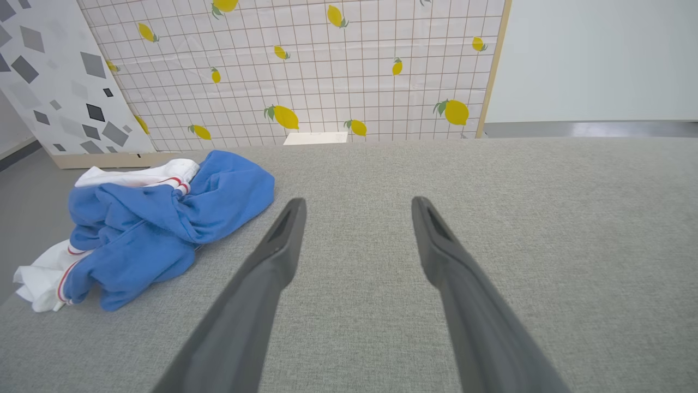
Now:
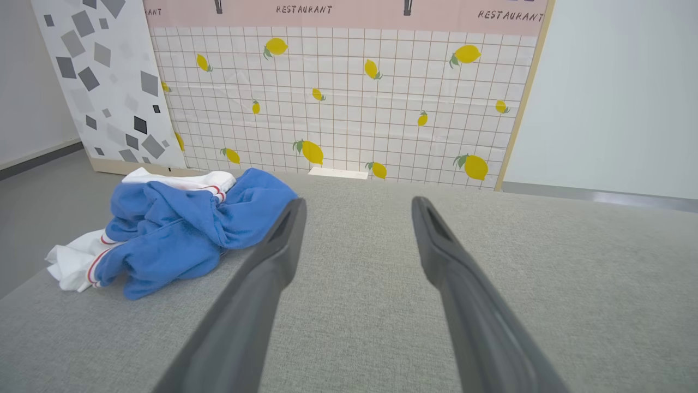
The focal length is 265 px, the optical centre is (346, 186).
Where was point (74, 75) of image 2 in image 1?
[7, 68]
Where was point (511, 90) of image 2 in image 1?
[487, 24]
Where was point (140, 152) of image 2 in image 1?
[103, 142]
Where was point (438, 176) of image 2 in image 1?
[419, 126]
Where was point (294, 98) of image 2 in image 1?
[256, 60]
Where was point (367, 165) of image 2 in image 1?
[346, 123]
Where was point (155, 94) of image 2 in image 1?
[102, 76]
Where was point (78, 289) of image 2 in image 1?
[54, 308]
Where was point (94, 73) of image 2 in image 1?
[29, 62]
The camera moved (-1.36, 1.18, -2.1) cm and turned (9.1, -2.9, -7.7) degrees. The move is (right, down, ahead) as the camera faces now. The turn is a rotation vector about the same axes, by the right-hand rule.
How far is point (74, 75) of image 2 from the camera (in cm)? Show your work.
Same point in image 1: (7, 68)
Lens distortion: too large to triangulate
Depth by eye ≈ 103.7 cm
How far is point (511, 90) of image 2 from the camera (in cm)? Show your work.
Same point in image 1: (487, 24)
Lens distortion: small
With the camera's turn undone = (487, 24) rotated by (-9.1, 2.9, 7.7) degrees = (510, 93)
Disparity in y = 93 - 90 = 3 px, too small to triangulate
Depth by eye ≈ 78.8 cm
